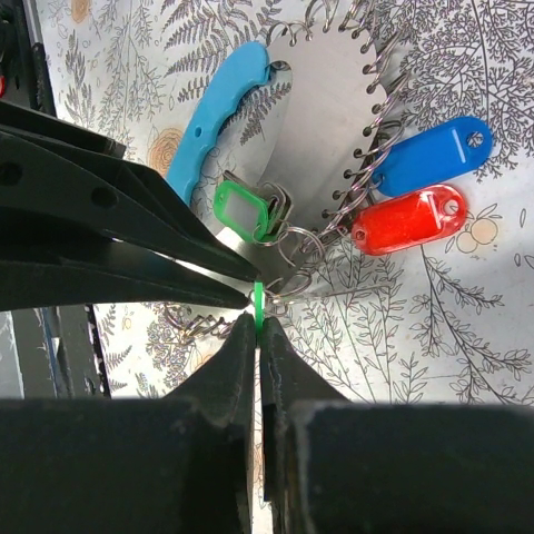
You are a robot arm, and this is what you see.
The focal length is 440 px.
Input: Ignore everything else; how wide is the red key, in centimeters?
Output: Around 2.1 cm.
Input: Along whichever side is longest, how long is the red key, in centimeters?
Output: Around 4.9 cm.
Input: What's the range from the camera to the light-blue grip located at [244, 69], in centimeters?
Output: Around 23.3 cm.
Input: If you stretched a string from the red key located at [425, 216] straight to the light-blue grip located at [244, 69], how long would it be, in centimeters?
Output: Around 12.7 cm.
